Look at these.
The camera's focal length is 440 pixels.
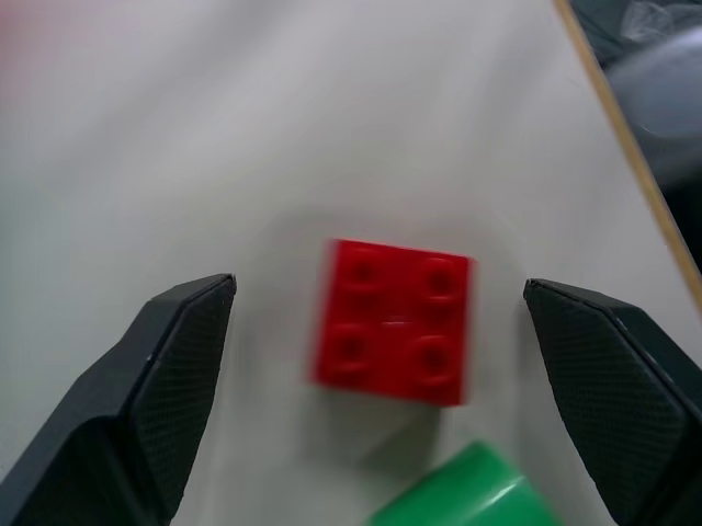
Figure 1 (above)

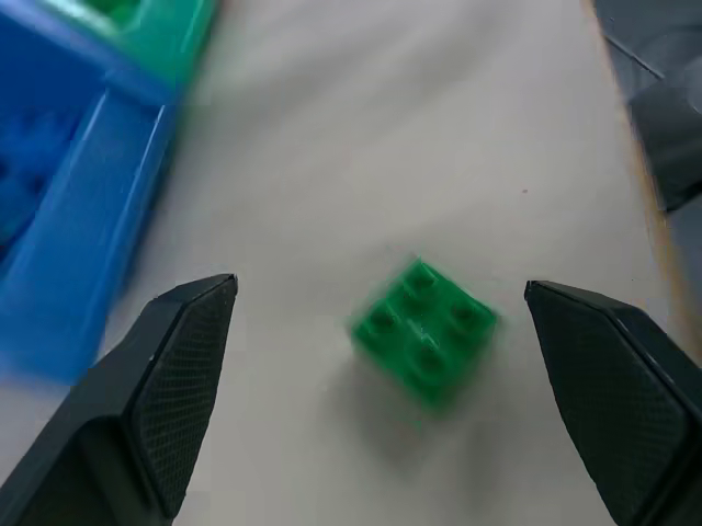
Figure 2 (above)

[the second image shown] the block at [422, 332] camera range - 12.1cm
